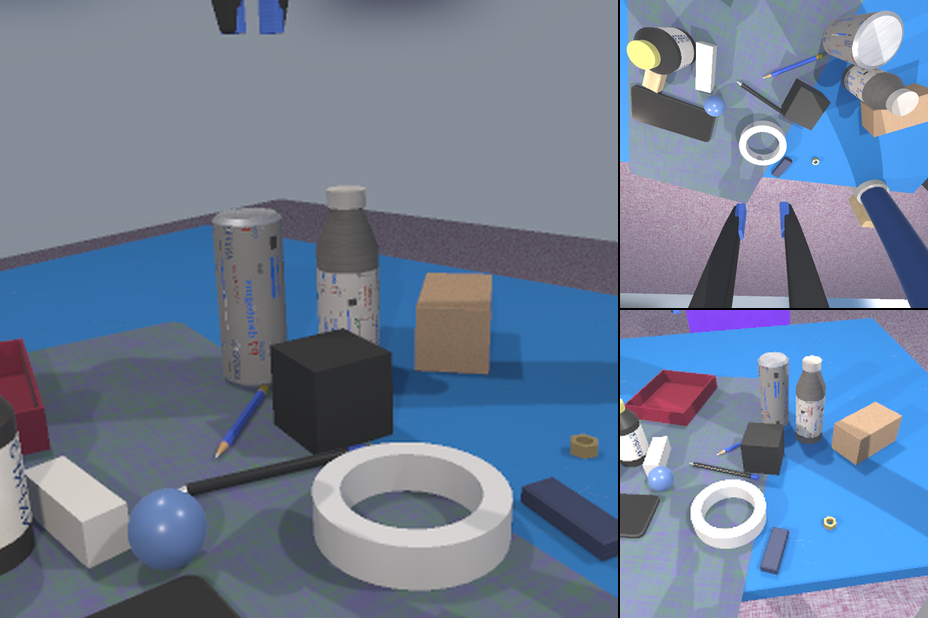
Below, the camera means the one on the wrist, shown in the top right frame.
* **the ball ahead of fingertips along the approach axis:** 22.0 centimetres
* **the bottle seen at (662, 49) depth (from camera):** 21.7 centimetres
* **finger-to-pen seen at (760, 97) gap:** 25.0 centimetres
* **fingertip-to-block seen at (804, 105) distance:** 21.0 centimetres
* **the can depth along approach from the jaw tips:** 12.4 centimetres
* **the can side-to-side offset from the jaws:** Right: 10.7 centimetres
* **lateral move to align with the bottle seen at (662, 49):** Left: 12.7 centimetres
